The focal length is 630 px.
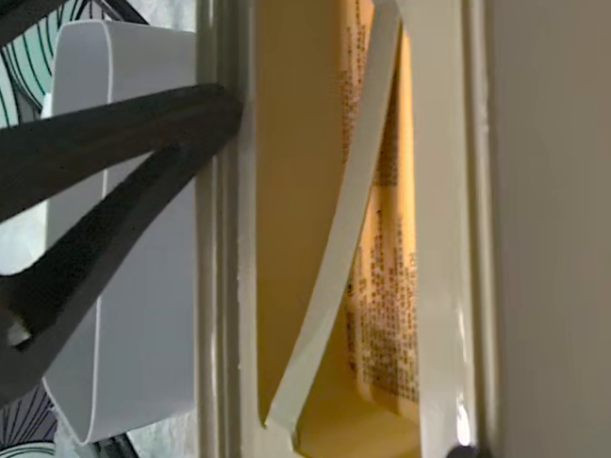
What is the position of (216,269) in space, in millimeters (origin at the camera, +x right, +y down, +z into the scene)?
(-21, 9, 201)

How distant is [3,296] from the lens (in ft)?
0.633

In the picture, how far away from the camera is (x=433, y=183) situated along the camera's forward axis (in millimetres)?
108

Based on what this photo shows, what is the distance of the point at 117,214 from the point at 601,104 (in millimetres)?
134

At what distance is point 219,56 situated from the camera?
0.195 meters

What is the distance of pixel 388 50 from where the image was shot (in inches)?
6.38

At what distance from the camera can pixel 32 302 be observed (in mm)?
197

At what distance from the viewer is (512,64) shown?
99mm

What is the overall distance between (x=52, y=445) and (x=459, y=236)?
2.867ft

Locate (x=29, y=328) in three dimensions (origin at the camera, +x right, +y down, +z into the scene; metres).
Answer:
(-0.060, 0.020, 0.197)

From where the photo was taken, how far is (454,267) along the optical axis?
0.103 meters

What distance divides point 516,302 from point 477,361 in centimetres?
1.0

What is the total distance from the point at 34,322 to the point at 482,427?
0.130 m

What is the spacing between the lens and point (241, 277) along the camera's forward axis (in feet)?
0.642

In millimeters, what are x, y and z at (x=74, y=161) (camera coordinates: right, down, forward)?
(-49, -16, 178)

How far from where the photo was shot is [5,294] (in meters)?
0.194
